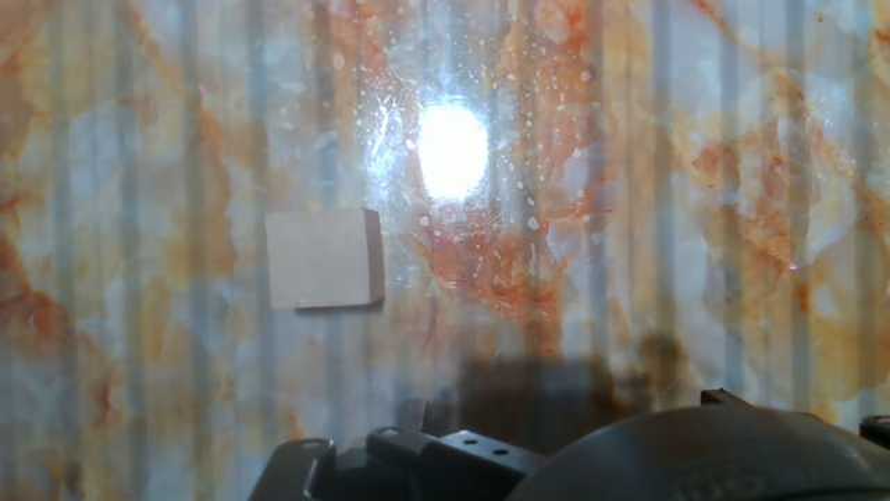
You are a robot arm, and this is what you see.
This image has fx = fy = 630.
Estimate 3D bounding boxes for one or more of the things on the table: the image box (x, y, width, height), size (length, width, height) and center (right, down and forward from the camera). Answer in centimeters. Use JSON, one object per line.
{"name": "white square block", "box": [266, 209, 118, 100], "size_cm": [6.3, 5.6, 6.2], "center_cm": [-7.1, 0.4, 39.8]}

